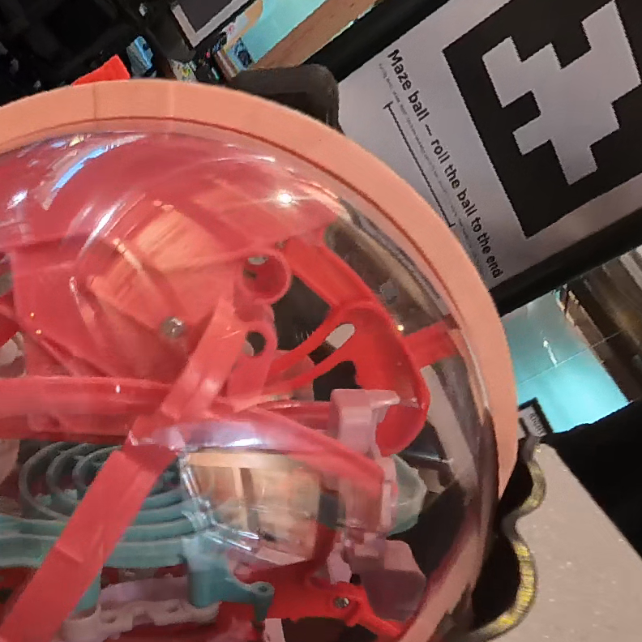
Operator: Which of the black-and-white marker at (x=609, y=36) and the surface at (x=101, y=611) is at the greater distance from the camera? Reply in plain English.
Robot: The black-and-white marker at (x=609, y=36), I'd say.
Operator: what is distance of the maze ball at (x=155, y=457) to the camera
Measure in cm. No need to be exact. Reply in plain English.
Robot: 9 centimeters, roughly.
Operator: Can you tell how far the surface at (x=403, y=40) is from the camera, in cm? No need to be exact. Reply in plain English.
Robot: That's 53 centimeters.
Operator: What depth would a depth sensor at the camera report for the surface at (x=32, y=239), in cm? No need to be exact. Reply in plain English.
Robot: 10 centimeters.
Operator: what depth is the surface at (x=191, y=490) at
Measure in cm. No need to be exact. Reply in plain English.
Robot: That's 10 centimeters.
